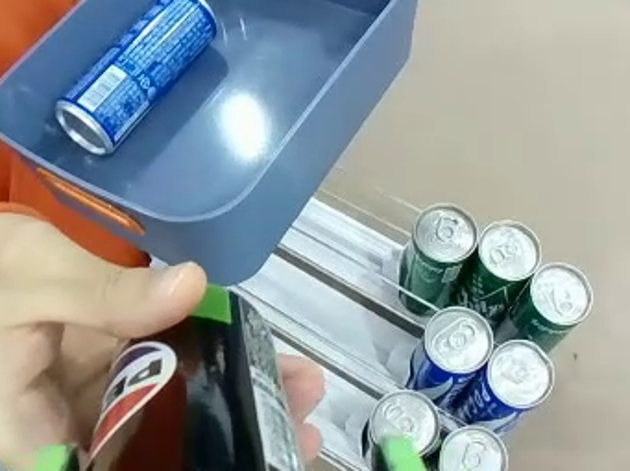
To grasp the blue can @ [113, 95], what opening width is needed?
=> 5 centimeters, roughly.
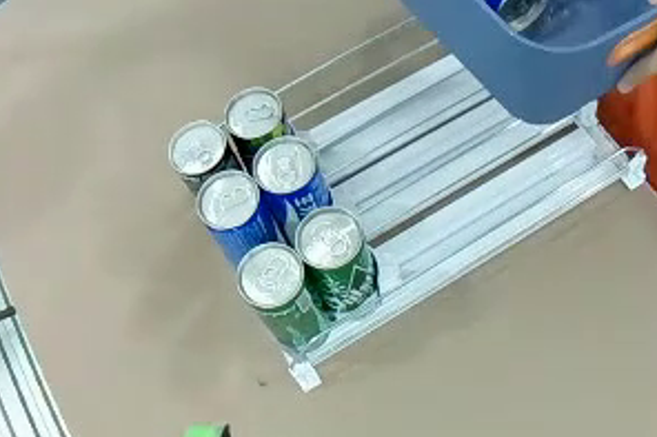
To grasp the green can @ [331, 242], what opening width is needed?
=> 5 centimeters, roughly.
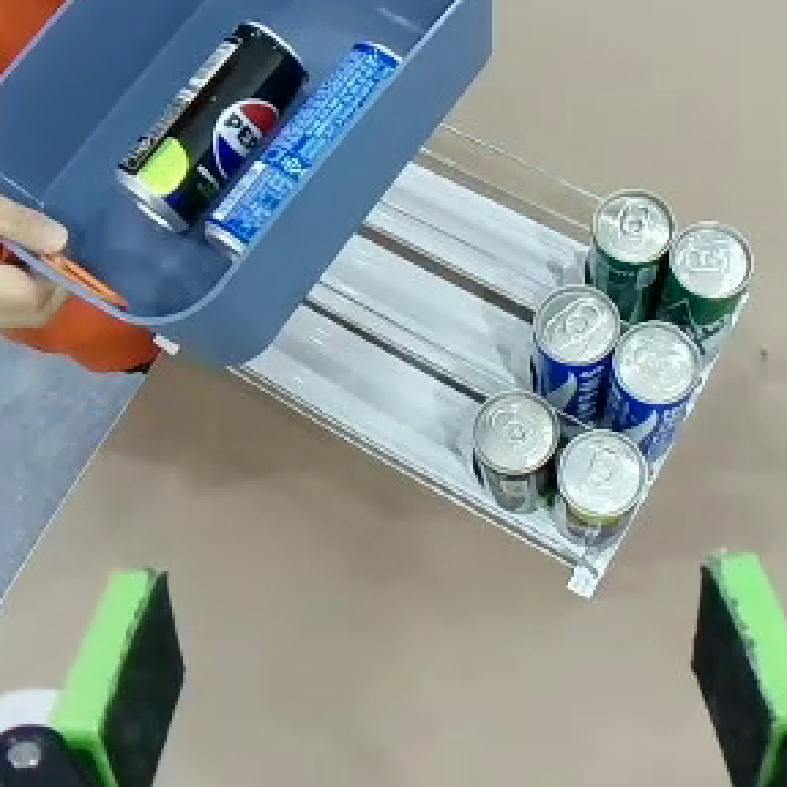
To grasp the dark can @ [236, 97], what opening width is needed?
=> 5 centimeters, roughly.
